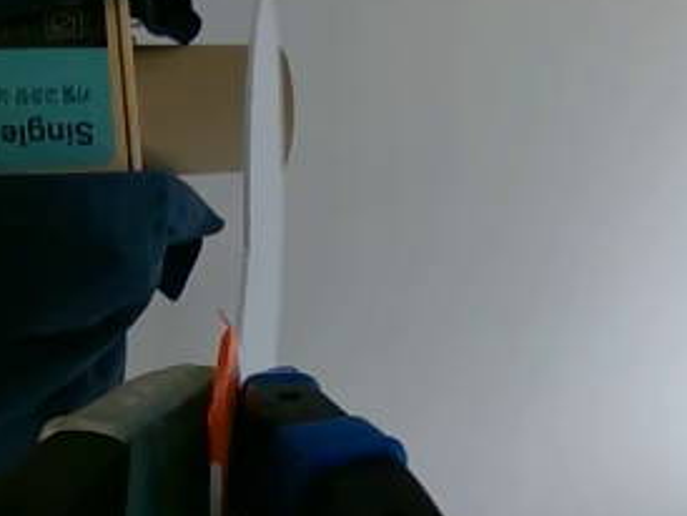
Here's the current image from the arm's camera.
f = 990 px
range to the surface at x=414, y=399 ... 1.62 m.
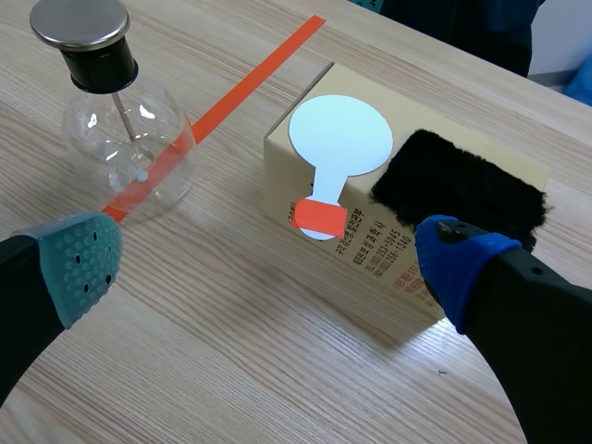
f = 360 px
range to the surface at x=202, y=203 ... 0.33 m.
